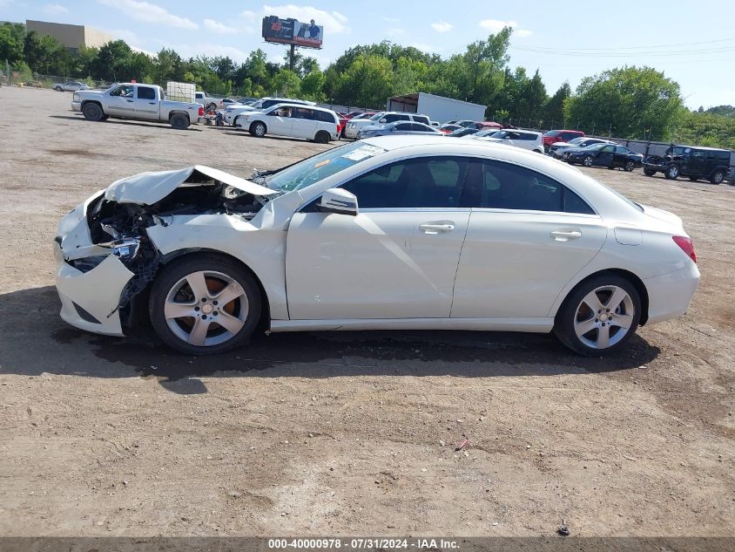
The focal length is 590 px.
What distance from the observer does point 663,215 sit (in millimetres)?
5365

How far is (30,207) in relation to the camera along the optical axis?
27.5ft

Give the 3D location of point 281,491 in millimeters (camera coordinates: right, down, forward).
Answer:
(-431, 1081, 2955)

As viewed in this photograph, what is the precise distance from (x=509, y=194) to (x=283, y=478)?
280 centimetres

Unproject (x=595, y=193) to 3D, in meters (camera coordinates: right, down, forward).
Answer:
(1.88, -0.68, 4.85)

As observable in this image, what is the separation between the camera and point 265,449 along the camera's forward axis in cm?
329

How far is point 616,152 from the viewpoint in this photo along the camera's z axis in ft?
112

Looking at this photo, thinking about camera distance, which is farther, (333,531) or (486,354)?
(486,354)

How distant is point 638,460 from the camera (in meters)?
3.54

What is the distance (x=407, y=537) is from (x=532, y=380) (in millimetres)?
2086

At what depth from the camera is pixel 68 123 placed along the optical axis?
76.9 ft

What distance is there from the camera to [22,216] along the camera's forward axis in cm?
784

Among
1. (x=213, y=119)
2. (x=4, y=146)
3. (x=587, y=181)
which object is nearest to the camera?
(x=587, y=181)

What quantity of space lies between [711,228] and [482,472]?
12618mm

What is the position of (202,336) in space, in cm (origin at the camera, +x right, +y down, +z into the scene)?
(-121, 44, 429)

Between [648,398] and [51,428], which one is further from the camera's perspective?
[648,398]

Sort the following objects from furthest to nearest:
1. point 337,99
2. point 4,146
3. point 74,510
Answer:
1. point 337,99
2. point 4,146
3. point 74,510

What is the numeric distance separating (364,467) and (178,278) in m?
1.91

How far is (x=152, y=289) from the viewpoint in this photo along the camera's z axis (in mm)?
4173

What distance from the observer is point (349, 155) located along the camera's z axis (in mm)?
4906

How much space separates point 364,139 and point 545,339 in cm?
247

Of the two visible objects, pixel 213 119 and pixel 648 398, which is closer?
pixel 648 398

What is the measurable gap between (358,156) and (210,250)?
144 centimetres
